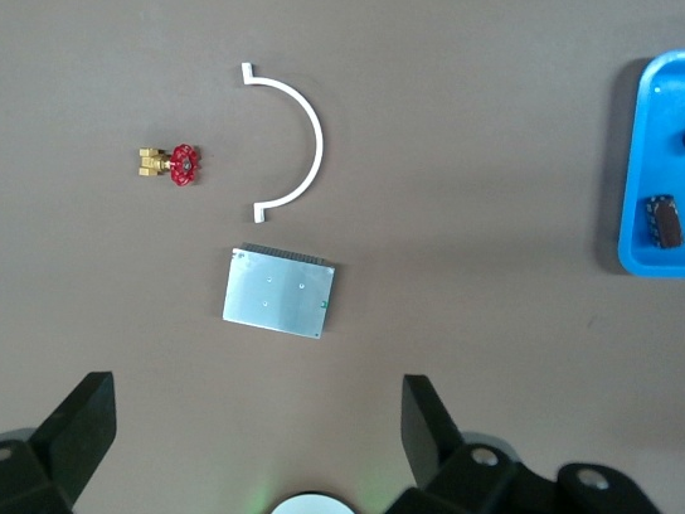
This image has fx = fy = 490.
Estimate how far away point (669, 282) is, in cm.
61.6
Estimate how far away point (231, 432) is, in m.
0.71
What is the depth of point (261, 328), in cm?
67.4
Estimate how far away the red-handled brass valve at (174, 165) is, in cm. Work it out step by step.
Actual size: about 7.3 cm
Endpoints: (140, 165), (197, 165)
Apparent size = 197 - 140 = 57 px
Depth = focal length * actual size / apparent size = 490 * 7.3 / 57 = 62.8 cm
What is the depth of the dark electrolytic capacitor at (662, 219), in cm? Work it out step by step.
Actual size: about 6.4 cm
Endpoints: (657, 195), (669, 247)
Apparent size = sqrt((669 - 657)^2 + (247 - 195)^2) = 53 px
Depth = focal length * actual size / apparent size = 490 * 6.4 / 53 = 59.2 cm
